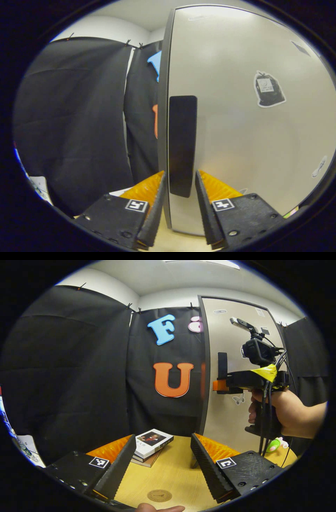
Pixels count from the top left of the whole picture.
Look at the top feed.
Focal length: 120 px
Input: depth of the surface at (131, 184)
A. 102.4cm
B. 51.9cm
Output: B.
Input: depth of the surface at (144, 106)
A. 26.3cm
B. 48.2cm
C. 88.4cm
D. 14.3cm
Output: B.
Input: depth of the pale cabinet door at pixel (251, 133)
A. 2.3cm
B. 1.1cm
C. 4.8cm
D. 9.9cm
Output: D.
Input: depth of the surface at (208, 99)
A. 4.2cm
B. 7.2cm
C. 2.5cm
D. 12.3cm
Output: D.
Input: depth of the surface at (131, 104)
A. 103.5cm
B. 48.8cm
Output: B.
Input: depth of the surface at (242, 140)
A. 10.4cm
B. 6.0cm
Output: A.
